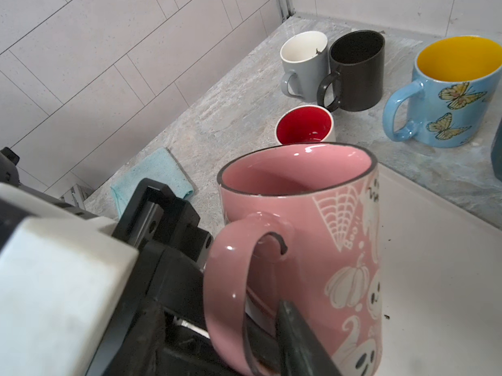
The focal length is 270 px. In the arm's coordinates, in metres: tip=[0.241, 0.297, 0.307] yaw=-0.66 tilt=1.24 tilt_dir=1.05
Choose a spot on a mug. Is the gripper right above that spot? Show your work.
Mug: pixel (459, 67)
Going straight down, the gripper lands at: (220, 320)
Gap right in the picture ≈ 0.265 m
Gap up in the picture ≈ 0.298 m
Picture right, in the arm's axes = (cos(yaw), sin(yaw)) = (cos(-0.66), sin(-0.66)) = (0.790, -0.613)
Picture up, in the arm's axes = (-sin(yaw), cos(yaw)) = (0.613, 0.790)
Move = gap right · picture right + gap up · picture up = 0.265 · (0.790, -0.613) + 0.298 · (0.613, 0.790) = (0.392, 0.073) m
Goal = tip + move = (0.241, 0.297) + (0.392, 0.073) = (0.633, 0.370) m
Length of the move = √(0.392² + 0.073²) = 0.399 m
Lined up (within 0.02 m)? 0.399 ≥ 0.02, so no
